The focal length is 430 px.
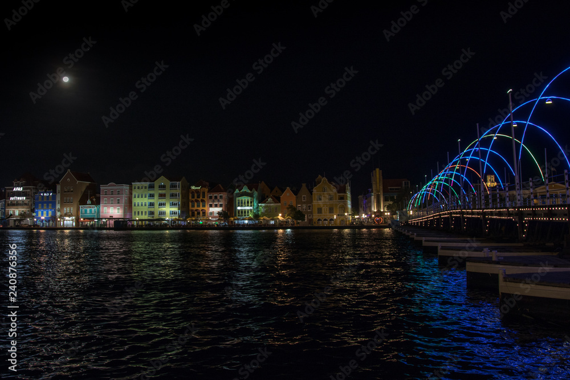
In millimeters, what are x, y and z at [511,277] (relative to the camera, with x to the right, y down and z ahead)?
(7941, 3084, 14984)

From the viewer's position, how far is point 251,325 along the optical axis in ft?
49.2

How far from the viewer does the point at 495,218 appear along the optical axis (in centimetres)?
3750

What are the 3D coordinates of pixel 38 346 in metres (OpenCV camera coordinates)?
(-7.38, 4.70, 12.77)

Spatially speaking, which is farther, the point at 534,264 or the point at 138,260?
the point at 138,260

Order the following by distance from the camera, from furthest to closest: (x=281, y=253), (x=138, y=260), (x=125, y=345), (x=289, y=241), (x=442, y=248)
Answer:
(x=289, y=241)
(x=281, y=253)
(x=138, y=260)
(x=442, y=248)
(x=125, y=345)

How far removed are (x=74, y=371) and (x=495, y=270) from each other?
16.8 meters

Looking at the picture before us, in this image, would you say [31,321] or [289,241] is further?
[289,241]

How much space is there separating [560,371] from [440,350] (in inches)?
113

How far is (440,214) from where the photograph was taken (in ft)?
219

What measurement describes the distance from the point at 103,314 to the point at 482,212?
3453cm

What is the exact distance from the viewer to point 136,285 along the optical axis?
23.6 meters

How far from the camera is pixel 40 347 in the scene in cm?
1273

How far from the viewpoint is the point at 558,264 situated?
1619cm

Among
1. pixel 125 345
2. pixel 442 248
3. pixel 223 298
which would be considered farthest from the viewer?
pixel 442 248

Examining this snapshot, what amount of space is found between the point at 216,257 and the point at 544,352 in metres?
32.3

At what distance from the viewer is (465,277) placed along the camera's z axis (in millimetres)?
24109

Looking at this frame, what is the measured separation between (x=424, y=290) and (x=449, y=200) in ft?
145

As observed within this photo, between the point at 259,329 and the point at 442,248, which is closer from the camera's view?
the point at 259,329

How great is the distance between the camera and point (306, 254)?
42906mm

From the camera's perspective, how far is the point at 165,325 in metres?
14.8

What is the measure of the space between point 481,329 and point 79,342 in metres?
12.8

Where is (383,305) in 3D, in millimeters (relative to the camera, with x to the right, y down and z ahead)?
(4138, 4842, 17844)
